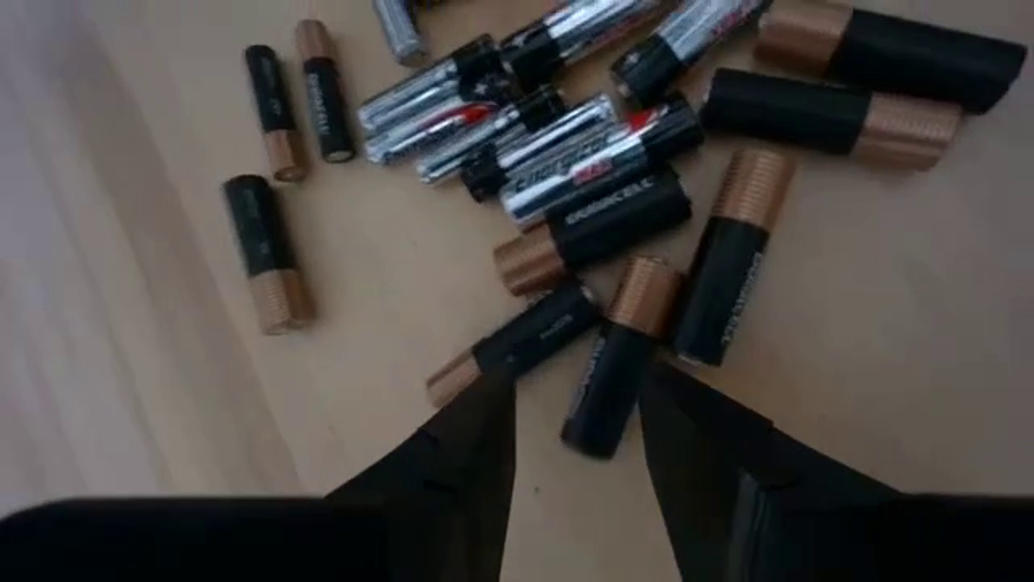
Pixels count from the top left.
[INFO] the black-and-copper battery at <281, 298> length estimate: 1.9 inches.
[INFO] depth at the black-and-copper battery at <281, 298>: 6.0 inches.
